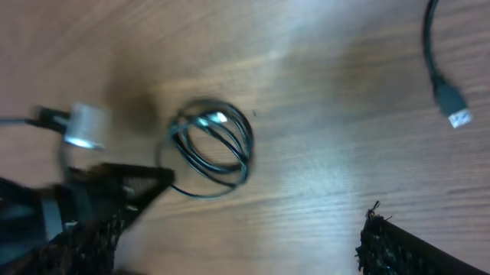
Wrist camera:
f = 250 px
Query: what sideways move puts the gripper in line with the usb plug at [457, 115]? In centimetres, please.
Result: 17.9 right
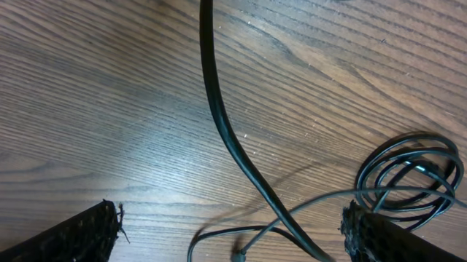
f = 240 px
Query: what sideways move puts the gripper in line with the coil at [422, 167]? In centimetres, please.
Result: 18.7 right
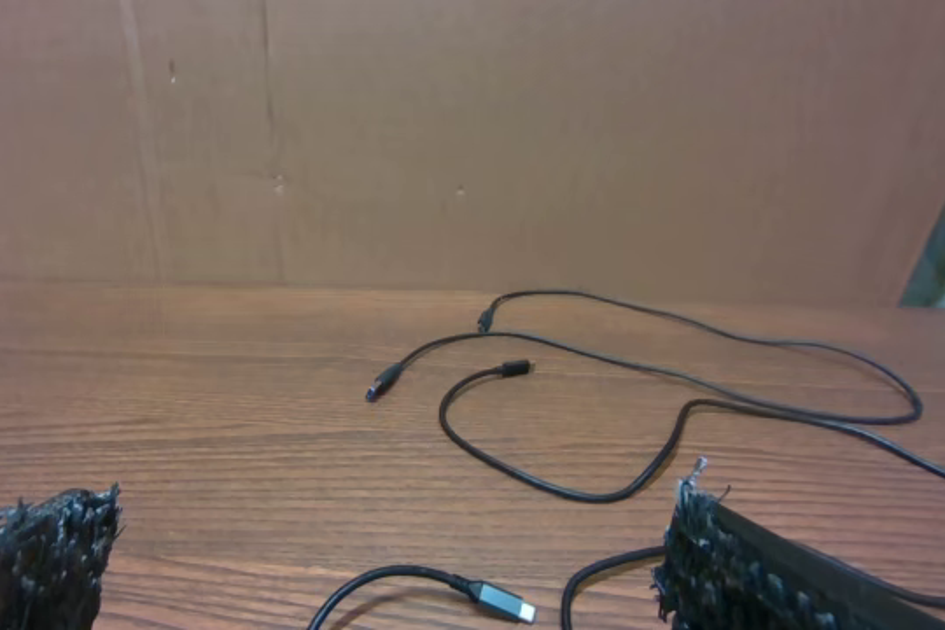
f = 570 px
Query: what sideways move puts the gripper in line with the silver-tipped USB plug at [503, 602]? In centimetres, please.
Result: 5.3 right
